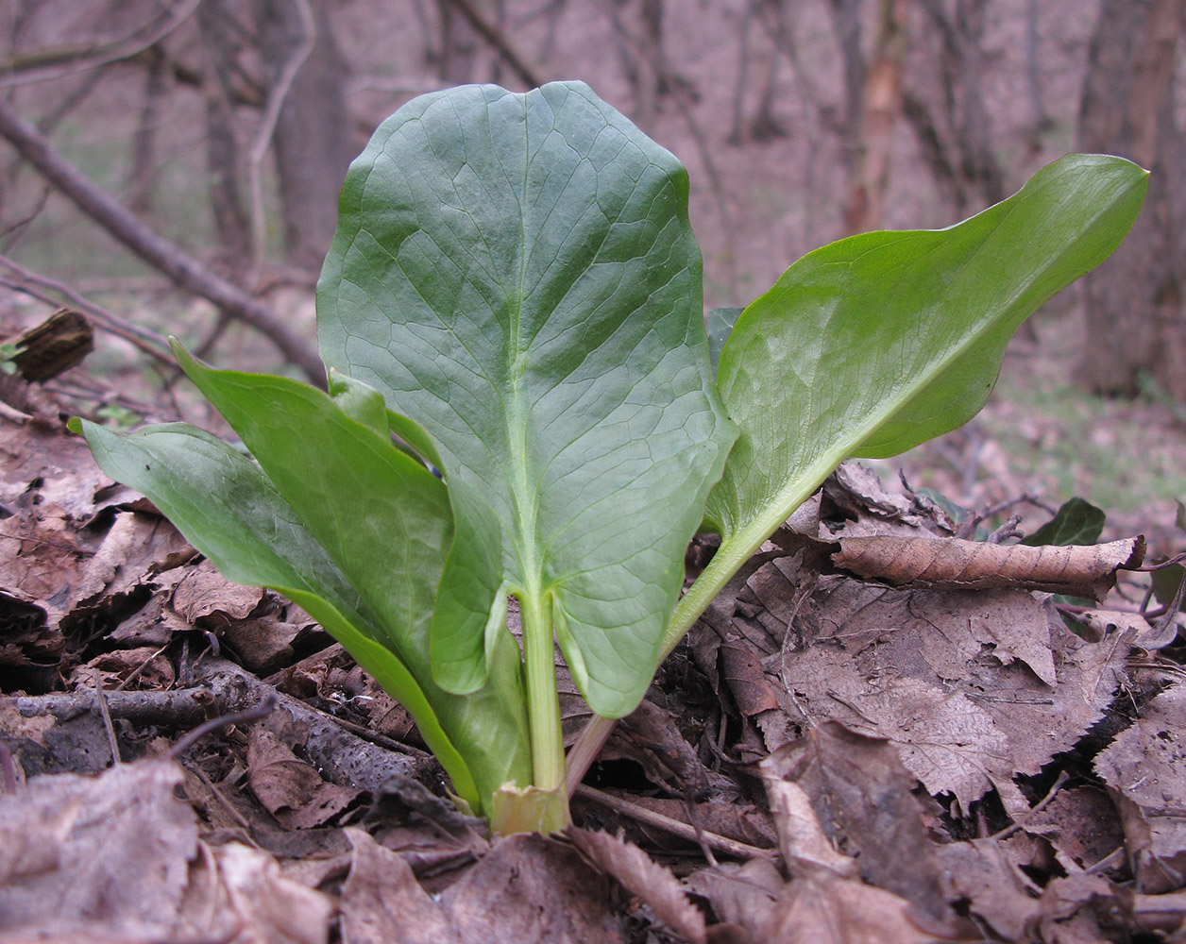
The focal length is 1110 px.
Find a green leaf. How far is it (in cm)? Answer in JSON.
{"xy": [536, 368], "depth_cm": 21.1}
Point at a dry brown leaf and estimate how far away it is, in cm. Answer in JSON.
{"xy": [949, 681], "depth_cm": 21.9}
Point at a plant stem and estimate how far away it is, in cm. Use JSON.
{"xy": [703, 600], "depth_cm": 20.1}
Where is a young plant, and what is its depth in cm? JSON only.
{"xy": [573, 410], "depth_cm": 20.8}
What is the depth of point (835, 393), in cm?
21.3
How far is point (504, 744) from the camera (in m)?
0.185
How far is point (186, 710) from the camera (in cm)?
20.3
